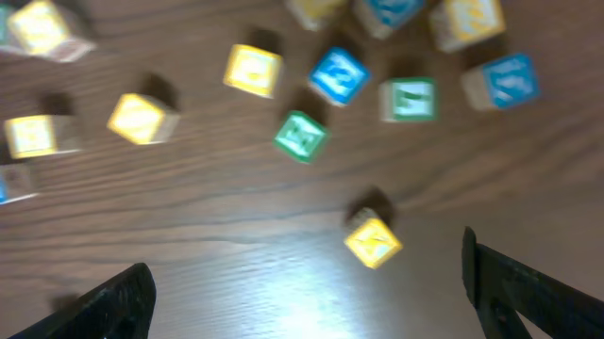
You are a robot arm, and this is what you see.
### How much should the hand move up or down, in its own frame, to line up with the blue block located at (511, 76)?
Up by 4.1 cm.

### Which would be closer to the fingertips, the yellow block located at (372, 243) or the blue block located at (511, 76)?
The yellow block.

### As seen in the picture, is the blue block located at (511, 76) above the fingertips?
Yes.

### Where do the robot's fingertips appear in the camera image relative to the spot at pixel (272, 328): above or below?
Above.

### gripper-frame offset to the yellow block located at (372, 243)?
Right by 5.6 cm; down by 8.0 cm; forward by 11.9 cm.

